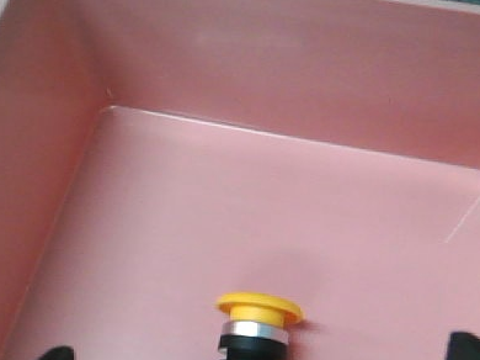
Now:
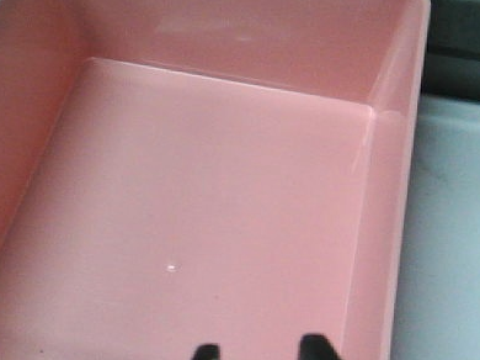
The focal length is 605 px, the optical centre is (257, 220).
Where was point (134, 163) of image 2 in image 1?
[169, 256]
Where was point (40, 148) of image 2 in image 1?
[41, 236]
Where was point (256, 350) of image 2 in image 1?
out of view
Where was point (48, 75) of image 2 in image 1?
[52, 139]
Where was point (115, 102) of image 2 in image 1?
[141, 168]
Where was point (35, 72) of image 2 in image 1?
[33, 138]
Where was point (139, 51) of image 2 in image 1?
[174, 98]
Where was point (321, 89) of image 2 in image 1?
[420, 149]
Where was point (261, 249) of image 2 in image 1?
out of view
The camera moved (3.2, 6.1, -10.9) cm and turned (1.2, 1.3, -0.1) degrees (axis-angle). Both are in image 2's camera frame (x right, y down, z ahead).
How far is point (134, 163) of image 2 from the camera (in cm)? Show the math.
In image 1: (169, 256)
Lens distortion: small
With the camera's turn undone = (169, 256) rotated by (-1.2, -1.3, 0.1) degrees = (155, 269)
Disparity in y = 269 - 163 = 106 px
Pixels from centre = 269 - 220 = 49 px
Depth = (focal length * move down - pixels from centre * move ahead) / disparity = (605 * 6.1 - 49 * (-10.9)) / 106 = (3690.5 - (-534.1)) / 106 = 4224.6 / 106 = 39.9 cm
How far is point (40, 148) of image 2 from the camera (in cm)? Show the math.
In image 1: (41, 236)
Lens distortion: small
With the camera's turn undone = (41, 236) rotated by (-1.2, -1.3, 0.1) degrees = (25, 248)
Disparity in y = 248 - 148 = 100 px
Pixels from centre = 248 - 220 = 28 px
Depth = (focal length * move down - pixels from centre * move ahead) / disparity = (605 * 6.1 - 28 * (-10.9)) / 100 = (3690.5 - (-305.2)) / 100 = 3995.7 / 100 = 40.0 cm
